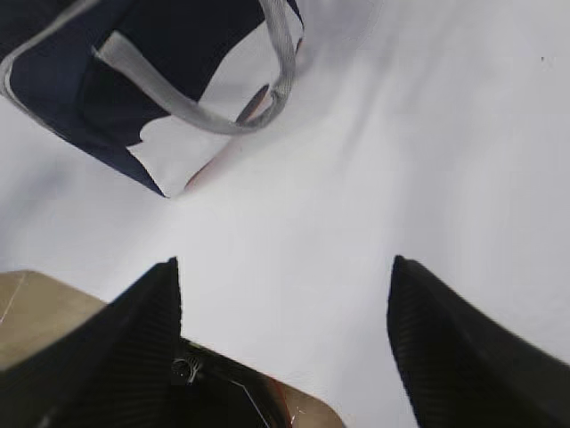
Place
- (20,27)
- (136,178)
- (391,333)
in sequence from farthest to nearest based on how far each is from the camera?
(136,178)
(20,27)
(391,333)

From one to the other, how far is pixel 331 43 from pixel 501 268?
28.5 cm

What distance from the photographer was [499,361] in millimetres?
73

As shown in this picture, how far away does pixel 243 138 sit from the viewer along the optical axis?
46.1 cm

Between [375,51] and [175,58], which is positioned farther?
[375,51]

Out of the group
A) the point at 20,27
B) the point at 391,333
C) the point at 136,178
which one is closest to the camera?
the point at 391,333

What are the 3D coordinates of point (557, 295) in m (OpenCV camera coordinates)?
(0.247, 0.090, 0.403)

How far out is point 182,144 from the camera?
0.377m

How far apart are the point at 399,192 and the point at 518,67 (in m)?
0.178

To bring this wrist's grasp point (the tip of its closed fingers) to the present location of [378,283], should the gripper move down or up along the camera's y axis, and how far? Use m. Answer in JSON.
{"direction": "down", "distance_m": 0.057}

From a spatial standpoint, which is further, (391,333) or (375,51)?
(375,51)

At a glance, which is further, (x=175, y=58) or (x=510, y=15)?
(x=510, y=15)

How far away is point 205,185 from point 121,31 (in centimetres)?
21.3

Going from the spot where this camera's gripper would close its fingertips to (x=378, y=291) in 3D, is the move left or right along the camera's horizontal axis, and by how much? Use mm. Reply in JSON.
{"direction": "right", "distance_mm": 89}

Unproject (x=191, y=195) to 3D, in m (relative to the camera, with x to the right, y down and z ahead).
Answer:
(-0.099, -0.002, 0.453)

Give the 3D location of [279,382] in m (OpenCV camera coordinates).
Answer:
(-0.008, 0.181, 0.431)

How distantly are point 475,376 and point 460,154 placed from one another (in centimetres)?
39.8

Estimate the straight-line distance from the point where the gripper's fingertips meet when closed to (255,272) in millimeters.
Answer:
316

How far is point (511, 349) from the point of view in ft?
0.251

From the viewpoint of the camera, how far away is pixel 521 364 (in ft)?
0.236

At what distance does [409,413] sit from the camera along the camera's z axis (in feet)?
1.297

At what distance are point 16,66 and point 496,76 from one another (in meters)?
0.423

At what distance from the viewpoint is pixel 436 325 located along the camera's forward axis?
0.089 meters

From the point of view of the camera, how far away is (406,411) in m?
0.396

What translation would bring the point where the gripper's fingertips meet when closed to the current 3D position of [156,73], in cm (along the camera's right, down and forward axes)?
(-8.4, -10.6, 16.3)

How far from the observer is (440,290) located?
0.099 m

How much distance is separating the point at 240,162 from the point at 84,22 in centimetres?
21.7
